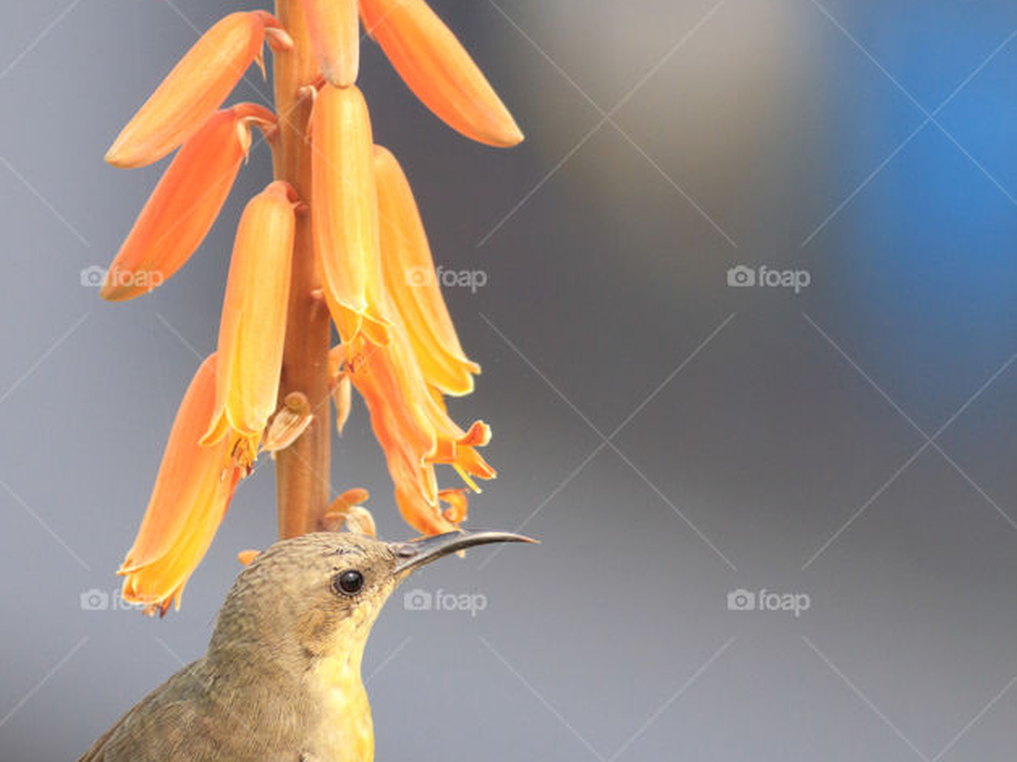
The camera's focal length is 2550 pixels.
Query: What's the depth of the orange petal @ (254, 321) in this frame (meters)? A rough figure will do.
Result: About 0.29m.
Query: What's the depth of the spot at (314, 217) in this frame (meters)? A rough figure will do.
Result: About 0.29m.
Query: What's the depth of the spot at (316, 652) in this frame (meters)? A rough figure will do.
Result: About 0.29m.
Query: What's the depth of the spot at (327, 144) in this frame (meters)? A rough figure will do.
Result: About 0.29m.
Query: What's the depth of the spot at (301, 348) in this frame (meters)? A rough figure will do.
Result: About 0.30m.
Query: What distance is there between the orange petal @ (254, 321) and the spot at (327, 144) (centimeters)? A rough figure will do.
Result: About 2cm.
